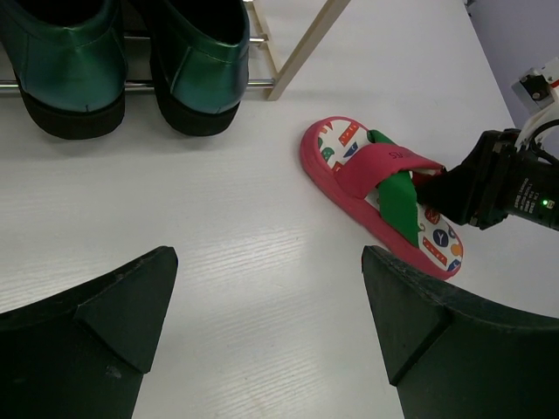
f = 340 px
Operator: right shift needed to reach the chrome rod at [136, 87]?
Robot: No.
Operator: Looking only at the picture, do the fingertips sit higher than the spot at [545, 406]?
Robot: Yes.
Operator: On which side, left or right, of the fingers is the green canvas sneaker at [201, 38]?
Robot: left
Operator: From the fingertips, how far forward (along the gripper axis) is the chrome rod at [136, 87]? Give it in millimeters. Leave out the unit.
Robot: 216
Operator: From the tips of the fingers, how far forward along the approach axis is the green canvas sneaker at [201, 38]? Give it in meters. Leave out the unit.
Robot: 0.168
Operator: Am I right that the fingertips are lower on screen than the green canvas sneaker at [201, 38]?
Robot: Yes.
